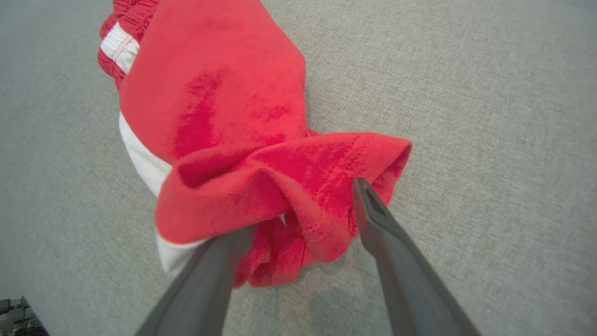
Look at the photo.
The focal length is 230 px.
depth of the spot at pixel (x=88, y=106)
~20.8 cm

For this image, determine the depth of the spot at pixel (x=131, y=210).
~16.1 cm

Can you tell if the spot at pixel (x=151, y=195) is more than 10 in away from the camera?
no

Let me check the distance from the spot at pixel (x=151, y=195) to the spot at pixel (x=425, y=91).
~20.6 cm

